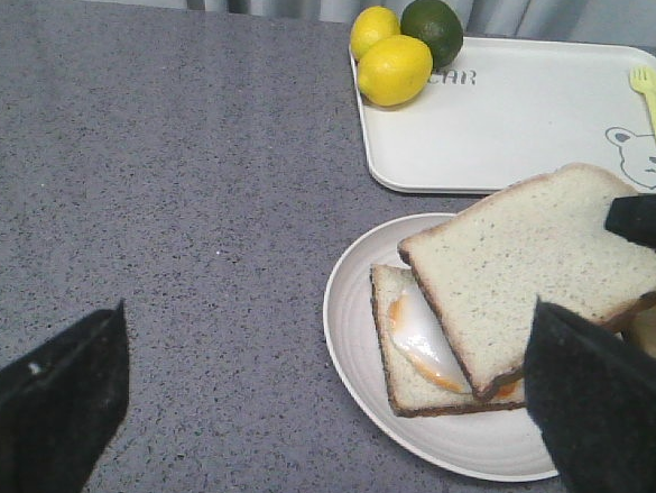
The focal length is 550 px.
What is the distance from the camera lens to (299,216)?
451mm

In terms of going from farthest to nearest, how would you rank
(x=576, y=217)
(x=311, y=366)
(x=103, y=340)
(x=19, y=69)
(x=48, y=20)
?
(x=48, y=20) > (x=19, y=69) > (x=311, y=366) > (x=576, y=217) > (x=103, y=340)

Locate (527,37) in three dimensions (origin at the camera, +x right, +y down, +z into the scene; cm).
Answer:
(25.3, -26.4, 68.9)

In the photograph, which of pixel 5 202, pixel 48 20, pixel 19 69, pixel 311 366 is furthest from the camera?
pixel 48 20

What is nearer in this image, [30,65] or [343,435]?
[343,435]

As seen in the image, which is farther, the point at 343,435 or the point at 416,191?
the point at 416,191

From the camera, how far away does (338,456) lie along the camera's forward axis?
33.1 cm

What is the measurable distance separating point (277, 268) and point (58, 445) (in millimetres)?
333

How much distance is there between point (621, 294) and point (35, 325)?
1.163ft

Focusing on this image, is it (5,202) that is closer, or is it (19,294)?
(19,294)

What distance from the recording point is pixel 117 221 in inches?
16.91

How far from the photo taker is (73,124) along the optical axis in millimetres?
501

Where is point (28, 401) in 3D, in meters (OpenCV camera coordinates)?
(-0.039, 0.020, 0.074)

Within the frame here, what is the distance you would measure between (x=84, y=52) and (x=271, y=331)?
15.64 inches

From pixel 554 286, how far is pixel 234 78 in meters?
0.404

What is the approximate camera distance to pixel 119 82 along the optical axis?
1.796 ft

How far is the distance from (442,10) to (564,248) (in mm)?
367

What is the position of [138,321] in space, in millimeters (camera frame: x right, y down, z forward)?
(-127, 50, 374)

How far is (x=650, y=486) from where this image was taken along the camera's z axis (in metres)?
0.076

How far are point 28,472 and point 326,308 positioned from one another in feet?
0.957

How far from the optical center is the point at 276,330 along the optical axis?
380 mm

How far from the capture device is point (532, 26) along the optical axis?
2.280 feet

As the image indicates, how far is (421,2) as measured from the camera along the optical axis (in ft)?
1.925
